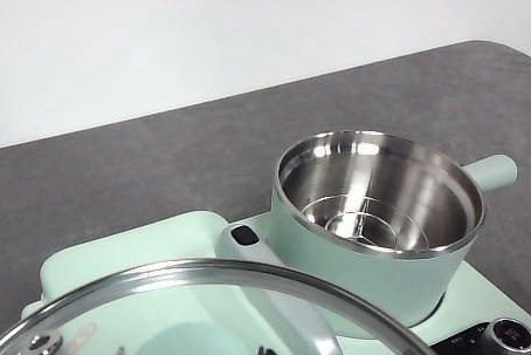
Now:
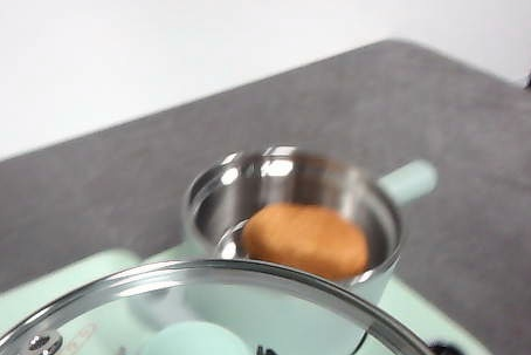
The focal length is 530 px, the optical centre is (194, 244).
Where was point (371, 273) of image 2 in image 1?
[445, 248]
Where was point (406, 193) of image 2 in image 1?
[487, 182]
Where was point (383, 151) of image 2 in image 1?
[462, 148]
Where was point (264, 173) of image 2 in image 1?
[351, 153]
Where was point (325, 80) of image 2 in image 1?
[410, 74]
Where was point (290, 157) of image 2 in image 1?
[374, 142]
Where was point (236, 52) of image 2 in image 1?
[325, 40]
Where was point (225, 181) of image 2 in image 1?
[314, 156]
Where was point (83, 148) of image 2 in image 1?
[172, 120]
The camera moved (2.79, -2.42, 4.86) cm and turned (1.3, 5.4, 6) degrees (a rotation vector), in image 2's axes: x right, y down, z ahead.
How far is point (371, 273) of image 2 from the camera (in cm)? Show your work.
In image 1: (445, 248)
Lens distortion: small
With the camera's turn undone = (445, 248) rotated by (-1.3, -5.4, -6) degrees = (386, 237)
Disparity in y = 237 − 273 = -36 px
Pixels from centre = 237 − 244 = -7 px
Depth = (focal length × move down − pixels from centre × move ahead) / disparity = (530 × (-2.42) − (-7) × 4.86) / (-36) = (-1282.6 − (-34.02)) / (-36) = -1248.58 / (-36) = 34.7 cm
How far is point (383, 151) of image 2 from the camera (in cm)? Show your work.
In image 1: (462, 148)
Lens distortion: small
With the camera's turn undone = (462, 148) rotated by (-1.3, -5.4, -6) degrees = (391, 140)
Disparity in y = 140 − 151 = -11 px
Pixels from centre = 140 − 244 = -104 px
Depth = (focal length × move down − pixels from centre × move ahead) / disparity = (530 × (-2.42) − (-104) × 4.86) / (-11) = (-1282.6 − (-505.44)) / (-11) = -777.16 / (-11) = 70.7 cm
